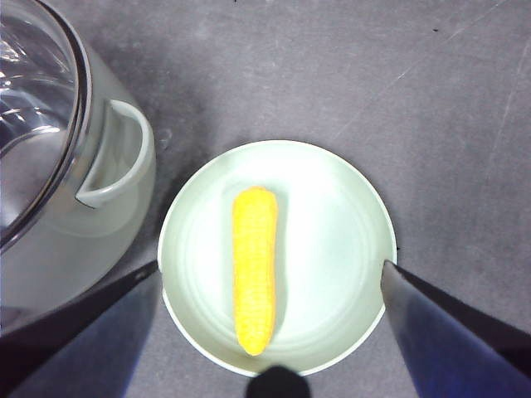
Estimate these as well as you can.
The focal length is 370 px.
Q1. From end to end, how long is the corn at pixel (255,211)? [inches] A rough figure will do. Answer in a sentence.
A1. The longest measurement of the corn at pixel (255,211) is around 5 inches.

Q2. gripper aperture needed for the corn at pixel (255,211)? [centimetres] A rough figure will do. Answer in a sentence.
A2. Side to side, the width of the corn at pixel (255,211) is about 3 centimetres.

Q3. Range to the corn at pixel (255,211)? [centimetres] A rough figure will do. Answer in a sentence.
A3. From where the picture was taken, the corn at pixel (255,211) is about 31 centimetres away.

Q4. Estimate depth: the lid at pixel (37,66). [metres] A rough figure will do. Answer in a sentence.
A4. The lid at pixel (37,66) has a depth from the camera of 0.33 metres.

